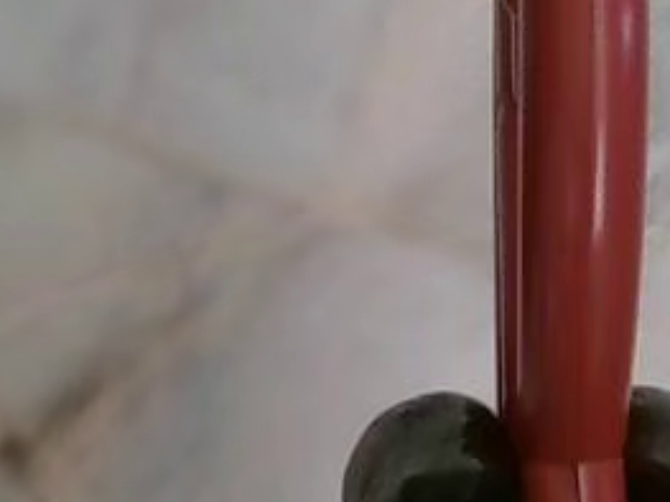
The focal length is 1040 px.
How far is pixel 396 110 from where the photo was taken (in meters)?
0.682

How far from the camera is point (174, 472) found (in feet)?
2.147

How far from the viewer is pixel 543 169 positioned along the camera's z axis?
7.3cm

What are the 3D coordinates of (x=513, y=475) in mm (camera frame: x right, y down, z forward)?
(13, 16, 74)

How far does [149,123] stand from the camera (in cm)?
73.5

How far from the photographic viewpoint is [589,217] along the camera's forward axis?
7.2 centimetres

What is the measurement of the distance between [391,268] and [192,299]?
0.132m

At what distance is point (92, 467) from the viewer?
25.90 inches

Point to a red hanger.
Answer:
[569, 85]

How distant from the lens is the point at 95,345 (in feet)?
2.238

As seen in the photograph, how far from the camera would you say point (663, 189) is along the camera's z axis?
648mm

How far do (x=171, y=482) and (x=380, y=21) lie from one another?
0.333 meters

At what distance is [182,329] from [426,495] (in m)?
0.613

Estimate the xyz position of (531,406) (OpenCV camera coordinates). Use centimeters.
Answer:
(1.4, 1.1, 7.4)

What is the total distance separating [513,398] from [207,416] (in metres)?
0.594
